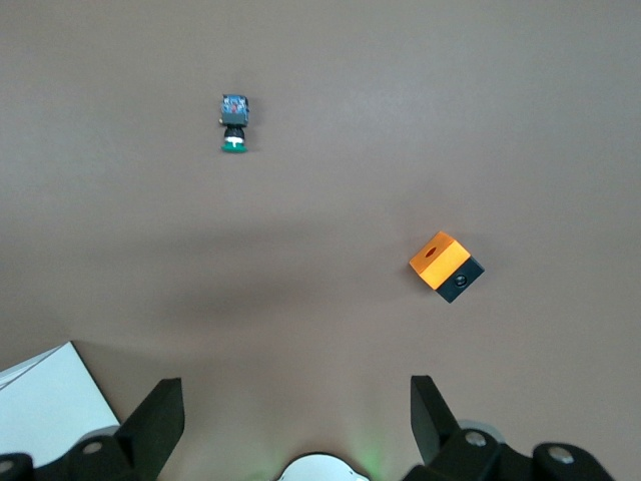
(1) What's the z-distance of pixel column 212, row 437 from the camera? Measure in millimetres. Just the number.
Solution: 700
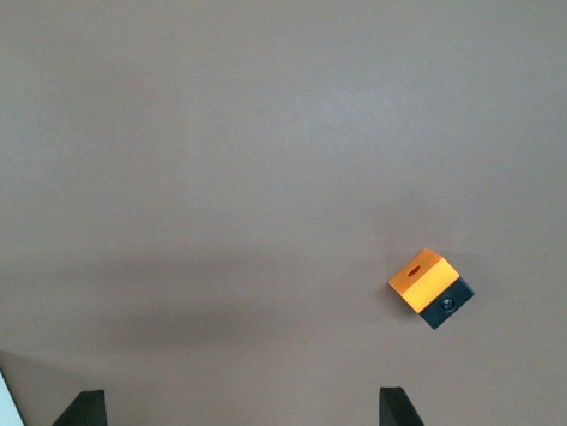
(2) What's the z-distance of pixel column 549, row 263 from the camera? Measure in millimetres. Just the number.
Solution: 662
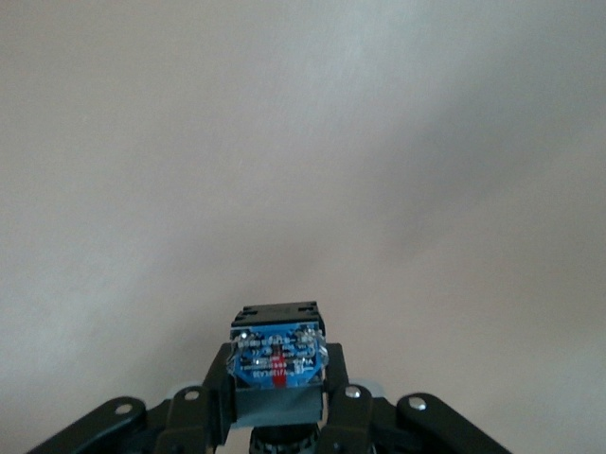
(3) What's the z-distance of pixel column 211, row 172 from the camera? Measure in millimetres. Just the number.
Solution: 312
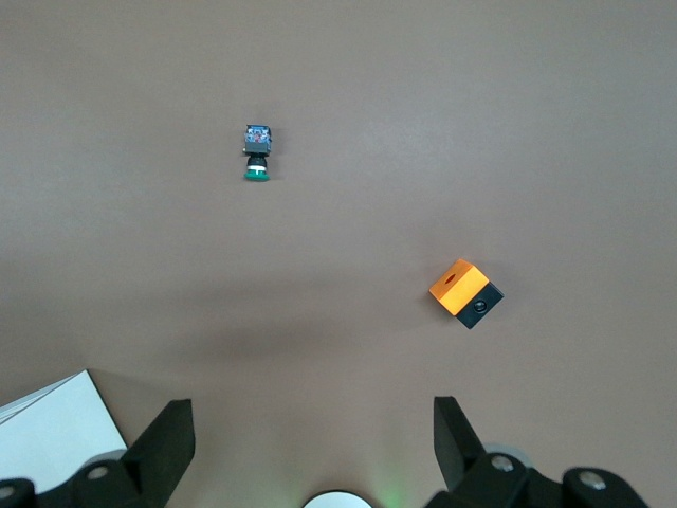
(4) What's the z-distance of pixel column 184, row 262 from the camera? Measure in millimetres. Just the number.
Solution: 662
